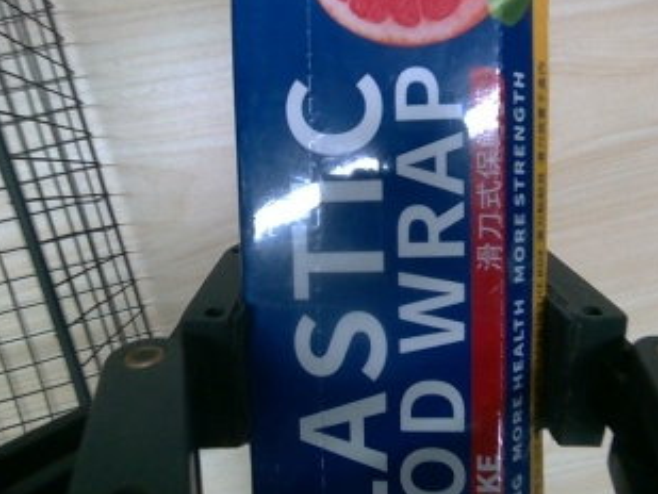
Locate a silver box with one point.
no silver box in this image
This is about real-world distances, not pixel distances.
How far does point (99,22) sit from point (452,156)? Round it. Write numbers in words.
nineteen centimetres
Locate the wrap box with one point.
(388,243)
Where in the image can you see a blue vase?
not in the image
